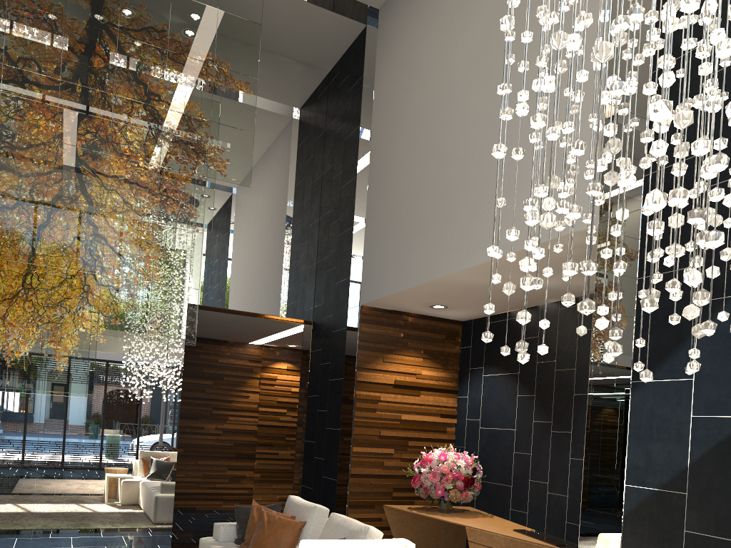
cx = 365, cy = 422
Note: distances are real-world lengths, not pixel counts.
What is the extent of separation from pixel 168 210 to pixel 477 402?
3713 millimetres

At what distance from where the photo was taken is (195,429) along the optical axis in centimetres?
996

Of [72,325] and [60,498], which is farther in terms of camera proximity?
[60,498]

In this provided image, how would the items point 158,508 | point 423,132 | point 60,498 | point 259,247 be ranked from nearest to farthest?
point 423,132 < point 60,498 < point 158,508 < point 259,247

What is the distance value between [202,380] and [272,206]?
3.55 meters

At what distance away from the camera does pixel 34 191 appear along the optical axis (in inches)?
217

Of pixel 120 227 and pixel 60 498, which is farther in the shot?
pixel 60 498

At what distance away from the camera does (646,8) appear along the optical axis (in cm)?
338

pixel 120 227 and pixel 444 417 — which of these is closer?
pixel 120 227

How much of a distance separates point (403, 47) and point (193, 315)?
3.30 metres

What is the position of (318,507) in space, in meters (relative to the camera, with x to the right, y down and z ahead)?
(-0.38, 0.69, 4.93)

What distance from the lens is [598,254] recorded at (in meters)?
3.58

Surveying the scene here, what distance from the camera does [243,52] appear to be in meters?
6.31

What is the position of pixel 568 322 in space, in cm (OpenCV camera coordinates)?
(183, -89, 554)

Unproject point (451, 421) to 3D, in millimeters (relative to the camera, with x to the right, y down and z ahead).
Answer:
(975, -5, 6975)

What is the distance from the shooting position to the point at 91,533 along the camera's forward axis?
6.62 m

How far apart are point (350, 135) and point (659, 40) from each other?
521 cm

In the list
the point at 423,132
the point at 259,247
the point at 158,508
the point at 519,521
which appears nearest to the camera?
the point at 423,132

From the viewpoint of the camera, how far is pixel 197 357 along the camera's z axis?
994 cm

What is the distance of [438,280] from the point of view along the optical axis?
5.21 meters

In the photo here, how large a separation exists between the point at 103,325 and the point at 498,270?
12.0ft

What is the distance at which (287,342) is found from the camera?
9.86 metres

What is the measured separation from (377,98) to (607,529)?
201 inches
